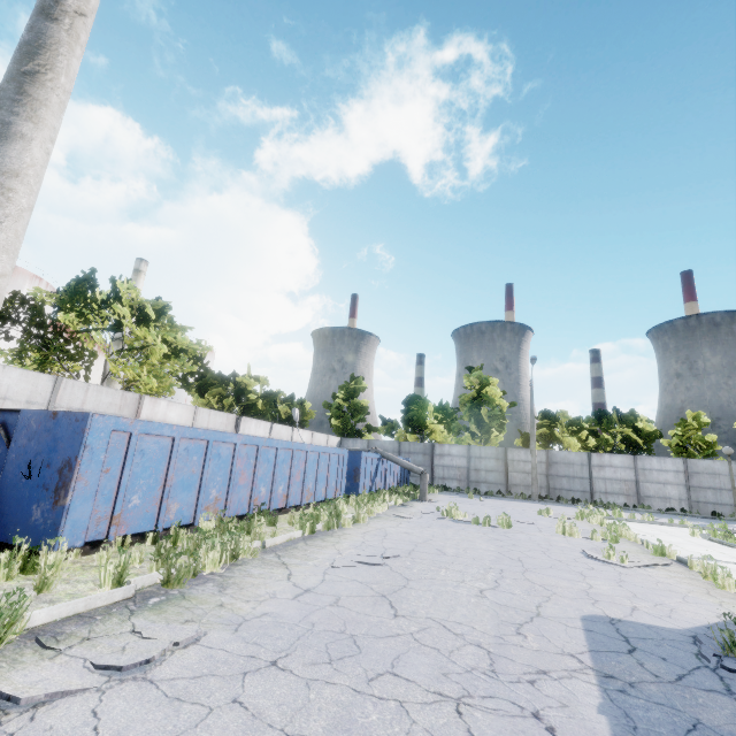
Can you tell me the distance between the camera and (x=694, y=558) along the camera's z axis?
9.98 meters

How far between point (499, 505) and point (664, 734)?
1941 centimetres

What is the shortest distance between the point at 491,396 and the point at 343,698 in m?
31.7

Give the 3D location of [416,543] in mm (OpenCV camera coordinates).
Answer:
(1215, 4360, 9148)

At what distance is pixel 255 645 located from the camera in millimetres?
3725

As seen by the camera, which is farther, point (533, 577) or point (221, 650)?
point (533, 577)

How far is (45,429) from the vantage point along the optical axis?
623cm

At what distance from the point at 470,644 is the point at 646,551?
9.59m

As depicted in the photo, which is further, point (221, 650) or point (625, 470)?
point (625, 470)

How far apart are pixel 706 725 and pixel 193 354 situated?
69.5 ft

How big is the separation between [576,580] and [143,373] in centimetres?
1960

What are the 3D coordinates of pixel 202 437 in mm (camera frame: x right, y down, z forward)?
(-3749, 1580, 8359)

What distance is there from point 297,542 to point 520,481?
971 inches

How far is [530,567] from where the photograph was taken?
7684 millimetres

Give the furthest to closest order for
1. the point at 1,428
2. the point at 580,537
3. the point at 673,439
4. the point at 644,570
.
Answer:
the point at 673,439
the point at 580,537
the point at 644,570
the point at 1,428

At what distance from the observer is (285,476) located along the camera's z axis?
11.8 m

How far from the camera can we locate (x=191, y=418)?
17125 mm

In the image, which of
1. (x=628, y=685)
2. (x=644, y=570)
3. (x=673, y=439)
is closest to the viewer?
(x=628, y=685)

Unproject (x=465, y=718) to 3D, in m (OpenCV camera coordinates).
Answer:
(0.76, 2.75, 2.89)

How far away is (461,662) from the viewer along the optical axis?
146 inches

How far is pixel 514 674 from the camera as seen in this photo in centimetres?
357

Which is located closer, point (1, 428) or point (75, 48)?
point (75, 48)

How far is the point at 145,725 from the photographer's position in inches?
101
